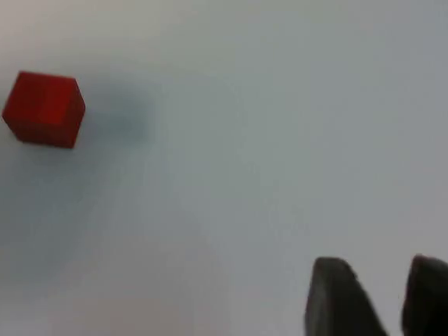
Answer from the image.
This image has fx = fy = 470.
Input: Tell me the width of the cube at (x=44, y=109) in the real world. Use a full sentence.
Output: The breadth of the cube at (x=44, y=109) is about 6.7 cm.
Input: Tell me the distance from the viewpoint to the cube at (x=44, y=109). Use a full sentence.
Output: Looking through the camera, the cube at (x=44, y=109) is about 39.2 cm away.
